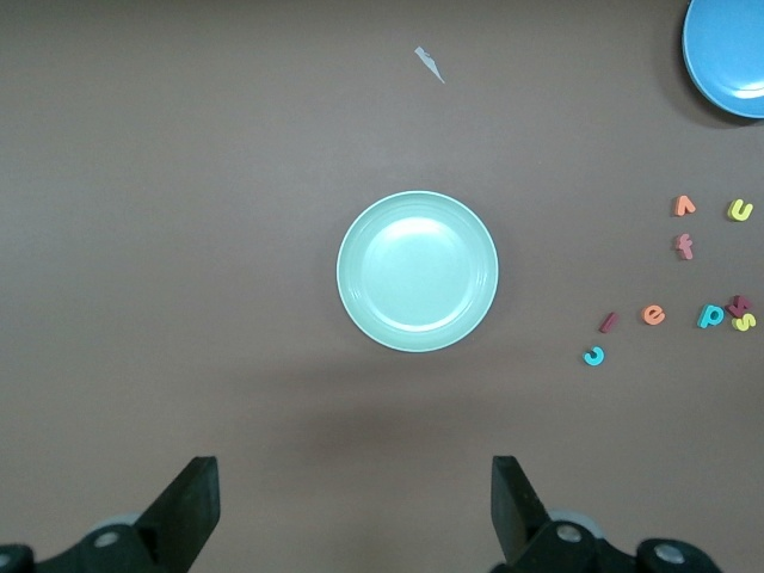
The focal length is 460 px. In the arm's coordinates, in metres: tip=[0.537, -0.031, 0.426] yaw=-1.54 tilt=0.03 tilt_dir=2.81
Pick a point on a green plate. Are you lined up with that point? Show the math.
Green plate: pixel (418, 262)
Going straight down, the gripper lands at: (381, 302)
Error right in the picture ≈ 0.048 m
Error up in the picture ≈ 0.050 m
Picture right, in the arm's axes = (cos(yaw), sin(yaw)) = (cos(-1.54), sin(-1.54)) = (0.031, -1.000)
Picture up, in the arm's axes = (-sin(yaw), cos(yaw)) = (1.000, 0.031)
Move = error right × picture right + error up × picture up = 0.048 × (0.031, -1.000) + 0.050 × (1.000, 0.031) = (0.051, -0.046) m
Target = tip + move = (0.537, -0.031) + (0.051, -0.046) = (0.588, -0.077) m
Length of the move = √(0.051² + (-0.046)²) = 0.069 m
Lined up (within 0.02 m)? 0.069 ≥ 0.02, so no
